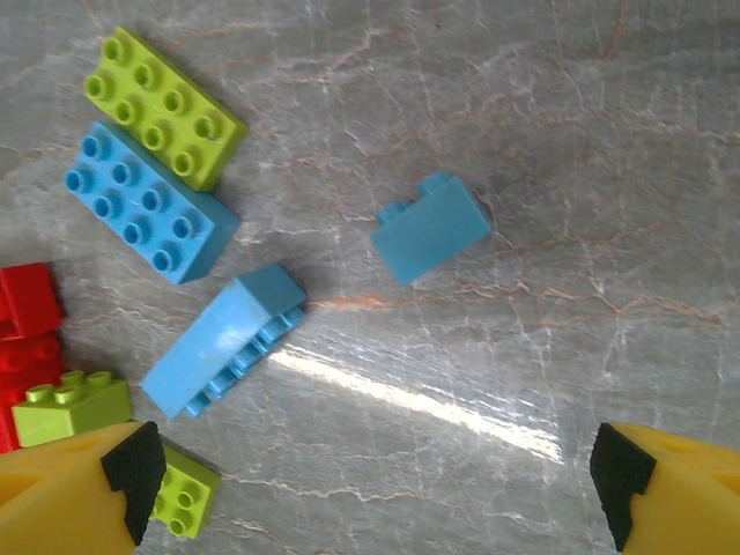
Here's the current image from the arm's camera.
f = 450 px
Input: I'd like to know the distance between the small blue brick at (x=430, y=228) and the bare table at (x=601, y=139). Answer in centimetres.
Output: 6.6 cm
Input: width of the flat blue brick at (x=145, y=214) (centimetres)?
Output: 3.2 cm
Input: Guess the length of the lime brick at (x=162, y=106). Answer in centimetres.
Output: 6.6 cm
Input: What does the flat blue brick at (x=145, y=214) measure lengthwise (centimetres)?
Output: 6.7 cm
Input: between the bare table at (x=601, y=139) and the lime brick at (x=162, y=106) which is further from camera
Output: The lime brick
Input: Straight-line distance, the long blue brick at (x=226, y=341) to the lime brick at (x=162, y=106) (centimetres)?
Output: 9.2 cm
